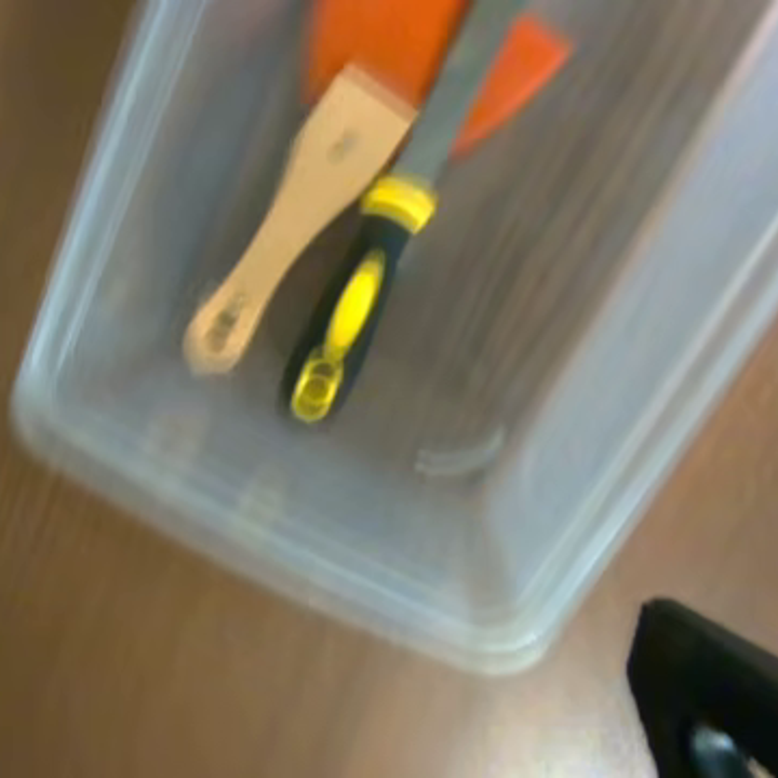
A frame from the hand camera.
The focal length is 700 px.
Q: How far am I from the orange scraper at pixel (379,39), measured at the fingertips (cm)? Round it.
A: About 24 centimeters.
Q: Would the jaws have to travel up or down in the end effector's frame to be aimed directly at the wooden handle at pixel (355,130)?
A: Go up.
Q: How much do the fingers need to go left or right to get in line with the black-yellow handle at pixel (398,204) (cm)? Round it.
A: 3 centimeters right.
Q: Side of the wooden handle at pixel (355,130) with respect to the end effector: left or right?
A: The answer is right.
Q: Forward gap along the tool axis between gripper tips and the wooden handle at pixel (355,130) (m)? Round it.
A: 0.21 meters more.
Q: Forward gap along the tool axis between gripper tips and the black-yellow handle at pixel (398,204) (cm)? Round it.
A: 20 centimeters or so.
